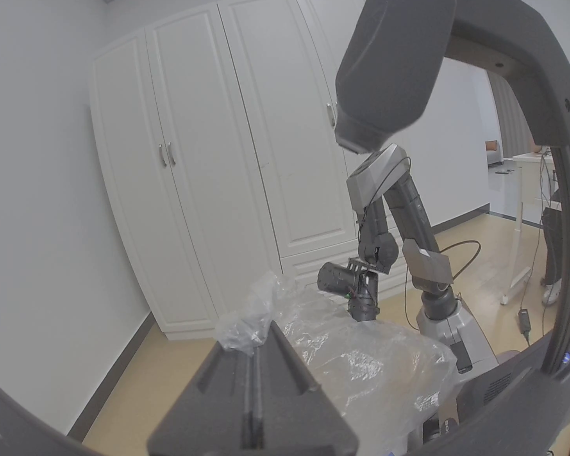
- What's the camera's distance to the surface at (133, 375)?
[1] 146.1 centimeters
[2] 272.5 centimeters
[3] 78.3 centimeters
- [3]
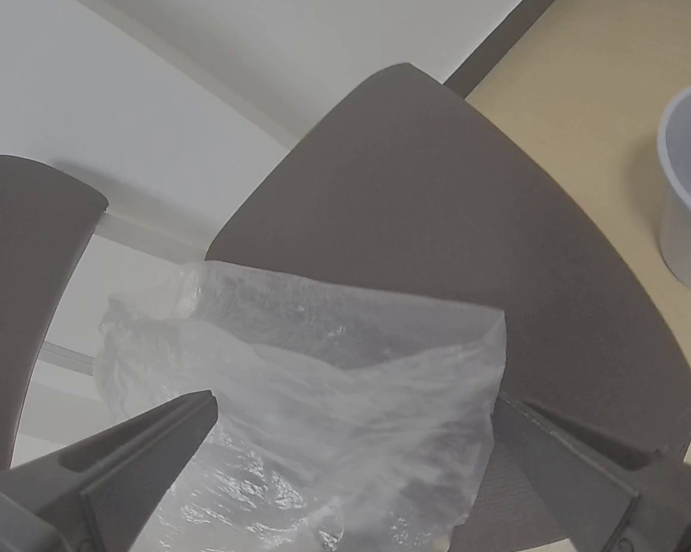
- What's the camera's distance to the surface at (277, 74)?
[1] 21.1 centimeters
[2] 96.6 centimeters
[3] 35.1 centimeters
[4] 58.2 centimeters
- [4]
